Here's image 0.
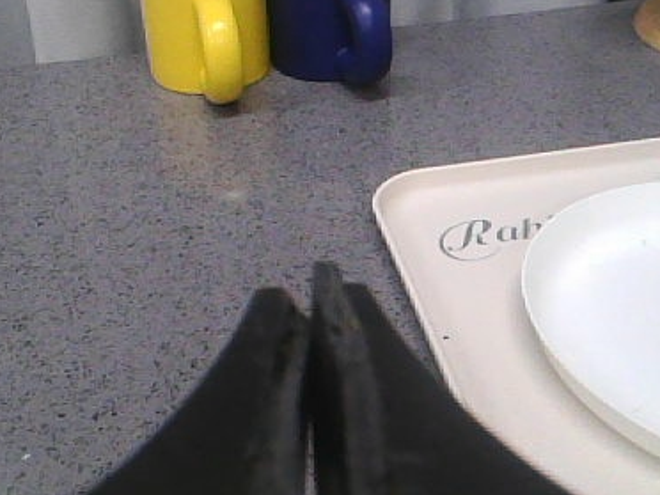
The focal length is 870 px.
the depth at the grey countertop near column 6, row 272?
0.435 meters
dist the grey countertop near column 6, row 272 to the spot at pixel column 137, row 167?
0.109 meters
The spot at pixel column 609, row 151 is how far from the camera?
0.488 meters
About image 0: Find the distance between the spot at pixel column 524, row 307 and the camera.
0.398 meters
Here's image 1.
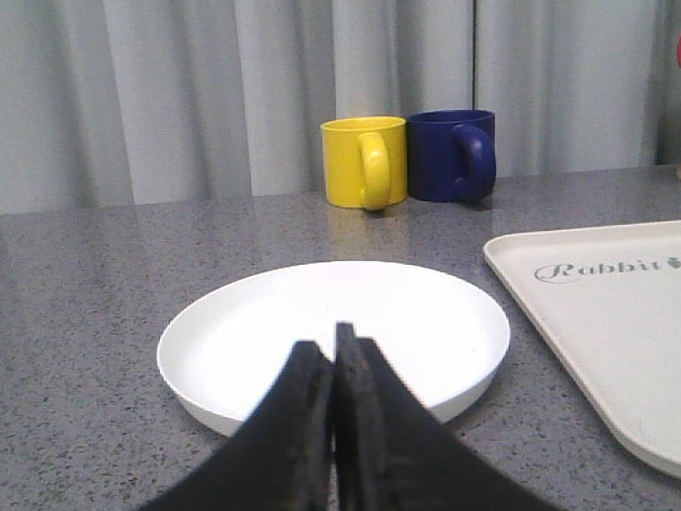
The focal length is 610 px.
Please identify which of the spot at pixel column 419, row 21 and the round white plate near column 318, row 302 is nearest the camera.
The round white plate near column 318, row 302
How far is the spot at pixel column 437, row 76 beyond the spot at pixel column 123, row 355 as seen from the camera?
0.300 meters
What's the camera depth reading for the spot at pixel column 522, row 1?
0.638 meters
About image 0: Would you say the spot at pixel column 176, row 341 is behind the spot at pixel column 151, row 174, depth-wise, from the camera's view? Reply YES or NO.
NO
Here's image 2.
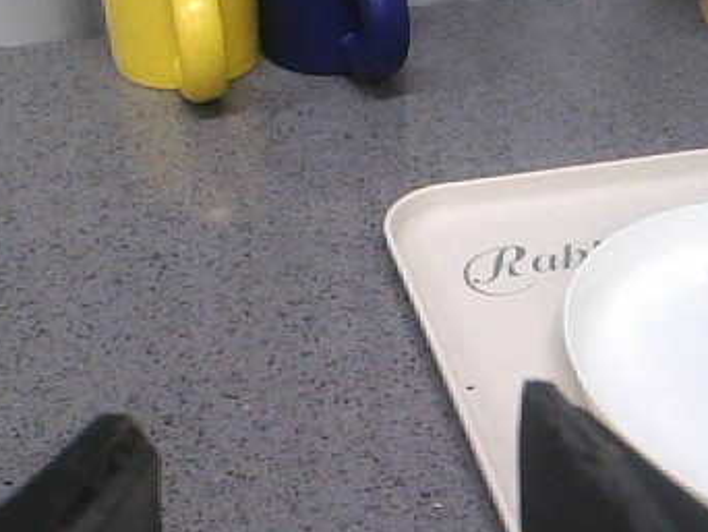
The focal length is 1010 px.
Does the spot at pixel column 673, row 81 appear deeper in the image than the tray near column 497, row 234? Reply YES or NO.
YES
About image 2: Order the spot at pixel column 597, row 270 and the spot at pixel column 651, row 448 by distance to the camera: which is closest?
The spot at pixel column 651, row 448
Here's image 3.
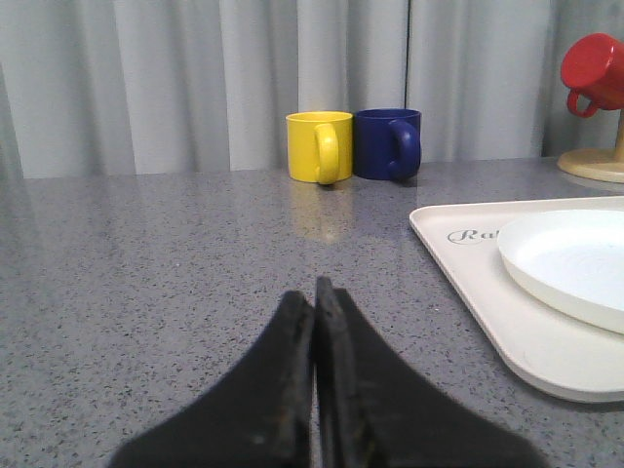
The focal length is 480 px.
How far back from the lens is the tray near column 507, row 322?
0.296 meters
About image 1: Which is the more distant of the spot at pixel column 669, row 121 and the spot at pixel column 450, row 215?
The spot at pixel column 669, row 121
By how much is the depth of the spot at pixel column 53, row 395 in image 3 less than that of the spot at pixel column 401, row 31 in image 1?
0.419 meters
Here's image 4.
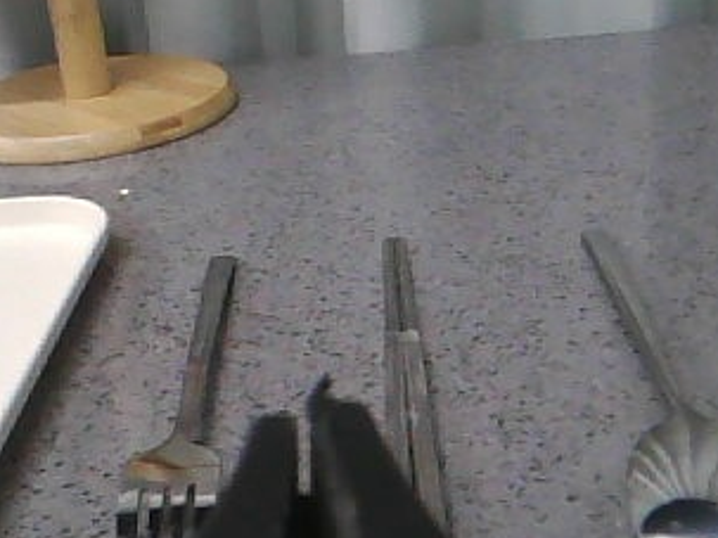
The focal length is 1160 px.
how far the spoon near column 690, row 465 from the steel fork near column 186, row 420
0.130 meters
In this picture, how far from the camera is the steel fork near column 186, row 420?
0.321 meters
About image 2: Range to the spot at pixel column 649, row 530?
0.089 meters
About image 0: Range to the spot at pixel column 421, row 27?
0.677 meters
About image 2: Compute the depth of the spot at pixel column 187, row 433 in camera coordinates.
0.352 meters
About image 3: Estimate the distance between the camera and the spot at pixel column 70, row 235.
0.471 meters
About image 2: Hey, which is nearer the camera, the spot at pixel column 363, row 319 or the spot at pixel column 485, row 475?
The spot at pixel column 485, row 475
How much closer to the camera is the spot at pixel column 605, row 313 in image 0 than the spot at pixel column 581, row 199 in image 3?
0.084 meters
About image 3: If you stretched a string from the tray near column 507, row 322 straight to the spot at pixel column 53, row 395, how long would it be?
0.260 meters
